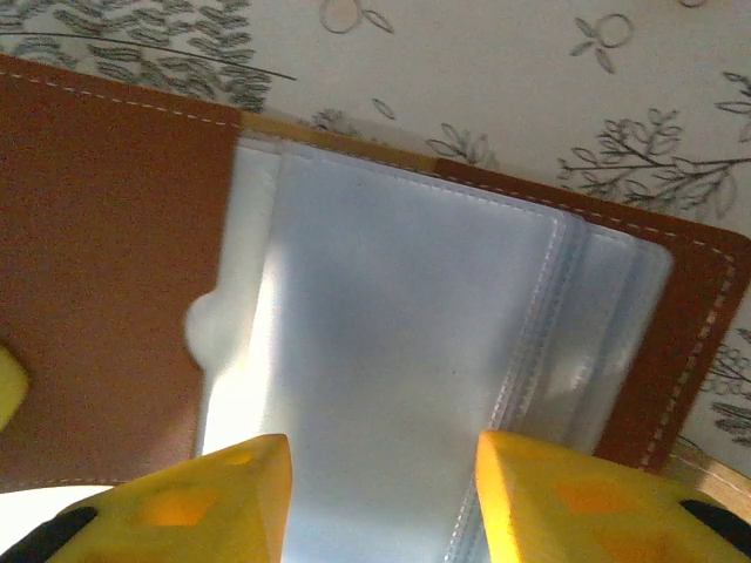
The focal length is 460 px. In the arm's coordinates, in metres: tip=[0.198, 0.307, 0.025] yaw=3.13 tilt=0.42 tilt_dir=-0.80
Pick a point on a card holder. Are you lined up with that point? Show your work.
Card holder: at (117, 270)
Spot straight below the gripper: (391, 444)
Gap right in the picture ≈ -0.062 m
Gap up in the picture ≈ 0.036 m
Picture right, in the arm's axes = (cos(yaw), sin(yaw)) = (cos(3.13), sin(3.13)) = (-1.000, 0.012)
Picture up, in the arm's axes = (-sin(yaw), cos(yaw)) = (-0.012, -1.000)
Move = gap right · picture right + gap up · picture up = -0.062 · (-1.000, 0.012) + 0.036 · (-0.012, -1.000) = (0.062, -0.037) m
Target = tip + move = (0.198, 0.307) + (0.062, -0.037) = (0.260, 0.270) m
Length of the move = √(0.062² + (-0.037)²) = 0.072 m
Lined up (within 0.02 m)? 0.072 ≥ 0.02, so no
